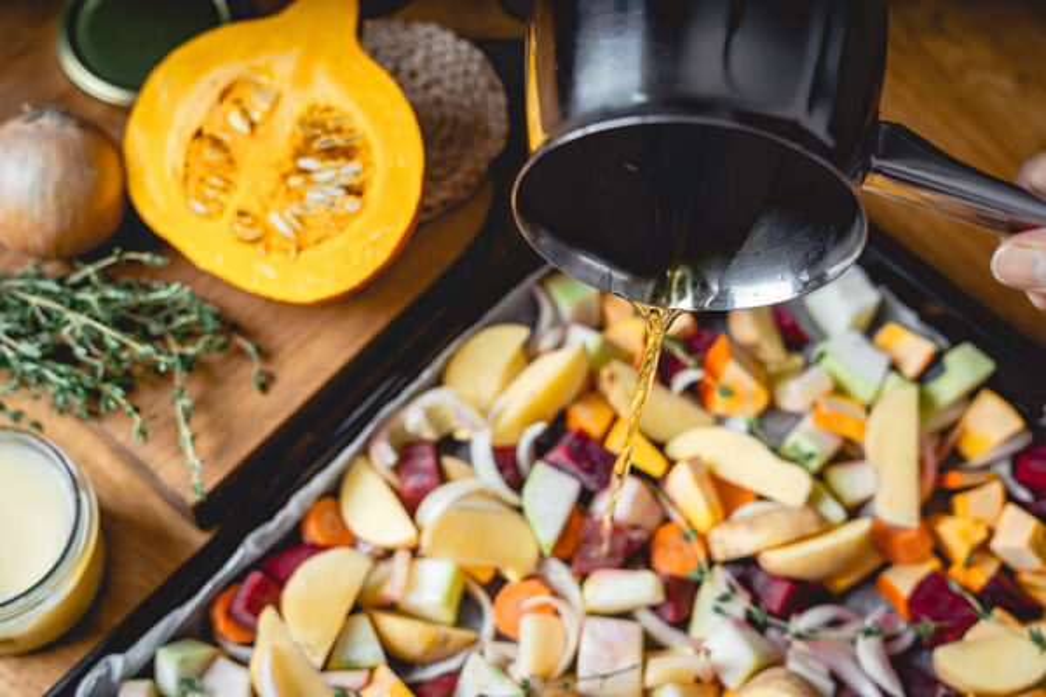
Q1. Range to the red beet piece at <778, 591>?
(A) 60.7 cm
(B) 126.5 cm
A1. A

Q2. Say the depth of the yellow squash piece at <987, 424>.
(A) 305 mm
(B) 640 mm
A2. B

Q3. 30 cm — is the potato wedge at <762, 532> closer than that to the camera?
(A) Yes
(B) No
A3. B

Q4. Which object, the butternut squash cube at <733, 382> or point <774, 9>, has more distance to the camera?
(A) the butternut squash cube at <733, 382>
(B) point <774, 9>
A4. A

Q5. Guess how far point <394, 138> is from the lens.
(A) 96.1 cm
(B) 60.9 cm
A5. B

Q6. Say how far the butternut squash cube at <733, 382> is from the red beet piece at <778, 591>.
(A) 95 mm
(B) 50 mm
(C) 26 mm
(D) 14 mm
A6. A

